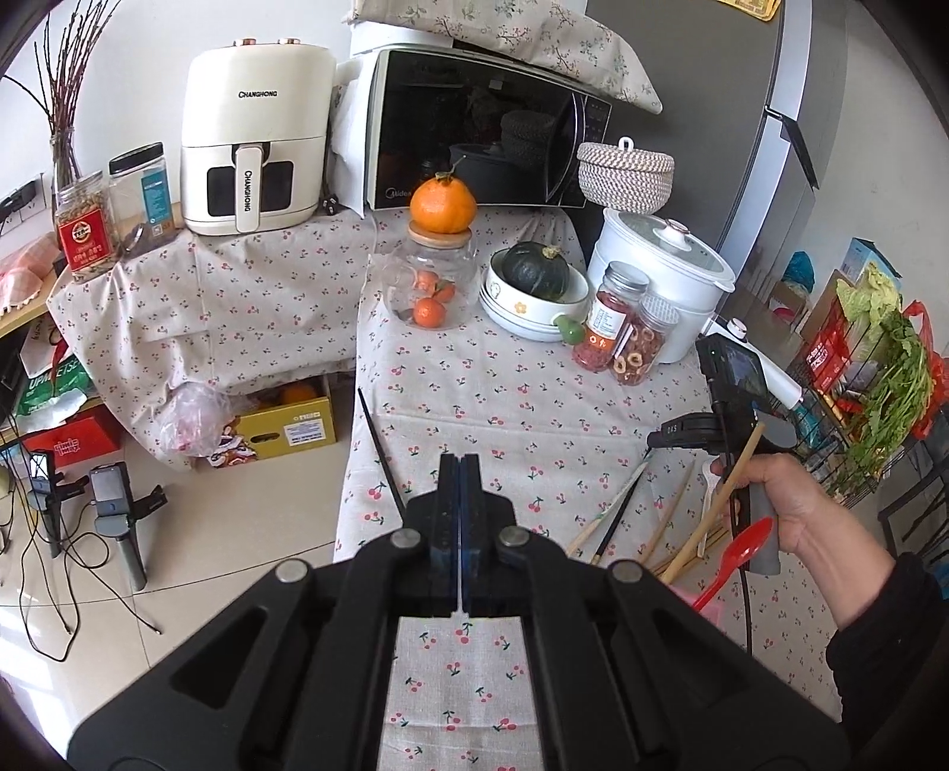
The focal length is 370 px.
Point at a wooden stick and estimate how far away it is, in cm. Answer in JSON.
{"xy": [667, 518], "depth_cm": 32.7}
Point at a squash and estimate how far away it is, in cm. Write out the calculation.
Location: (535, 268)
Edge pixels: (501, 262), (570, 277)
Span in the image = sqrt((570 - 501)^2 + (277 - 262)^2) = 71 px
Actual span: about 9.8 cm
Distance from the camera = focal length * actual span / span in the image = 370 * 9.8 / 71 = 51.1 cm
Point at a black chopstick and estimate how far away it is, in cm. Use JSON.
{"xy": [370, 424], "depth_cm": 36.4}
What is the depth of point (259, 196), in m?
0.369
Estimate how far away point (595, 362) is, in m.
0.474
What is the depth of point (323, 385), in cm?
64.6
